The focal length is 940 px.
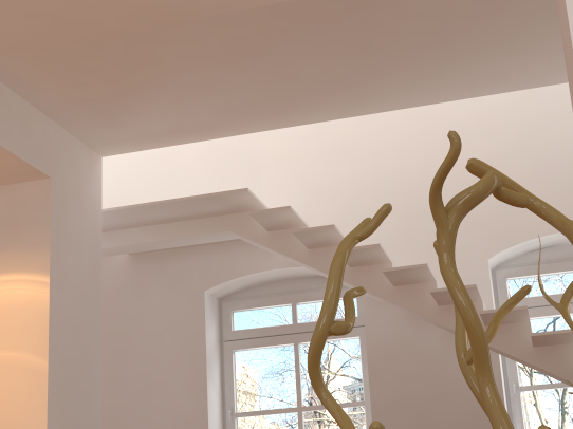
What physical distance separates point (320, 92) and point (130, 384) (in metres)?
3.06

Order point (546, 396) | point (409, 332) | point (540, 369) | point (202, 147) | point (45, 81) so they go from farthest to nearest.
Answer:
point (546, 396) > point (202, 147) > point (409, 332) > point (540, 369) > point (45, 81)

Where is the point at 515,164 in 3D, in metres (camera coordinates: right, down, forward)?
(1.78, -0.39, 7.23)

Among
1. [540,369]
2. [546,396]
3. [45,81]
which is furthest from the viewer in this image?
[546,396]

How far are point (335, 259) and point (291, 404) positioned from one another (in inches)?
346

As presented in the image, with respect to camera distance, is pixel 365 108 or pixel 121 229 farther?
pixel 121 229

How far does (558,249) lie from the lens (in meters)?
7.30

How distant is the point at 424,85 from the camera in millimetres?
5970

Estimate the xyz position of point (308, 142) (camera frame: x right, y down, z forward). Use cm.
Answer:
(18, -60, 778)

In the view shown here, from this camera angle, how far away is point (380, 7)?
16.6 feet

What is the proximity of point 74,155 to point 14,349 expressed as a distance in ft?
4.59

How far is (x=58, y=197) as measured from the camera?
20.1 feet

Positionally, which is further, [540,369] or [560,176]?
[560,176]

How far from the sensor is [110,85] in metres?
5.76

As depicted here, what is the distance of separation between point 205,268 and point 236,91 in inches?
86.1

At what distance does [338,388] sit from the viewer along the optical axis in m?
9.25

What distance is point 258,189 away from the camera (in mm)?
7783

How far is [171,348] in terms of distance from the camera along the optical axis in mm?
7594

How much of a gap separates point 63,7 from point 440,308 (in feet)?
11.1

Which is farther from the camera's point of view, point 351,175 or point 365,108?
point 351,175

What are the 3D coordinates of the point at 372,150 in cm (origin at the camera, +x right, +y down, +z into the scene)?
(70, -52, 760)

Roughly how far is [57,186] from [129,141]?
2.23 ft

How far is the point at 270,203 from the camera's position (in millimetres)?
7721
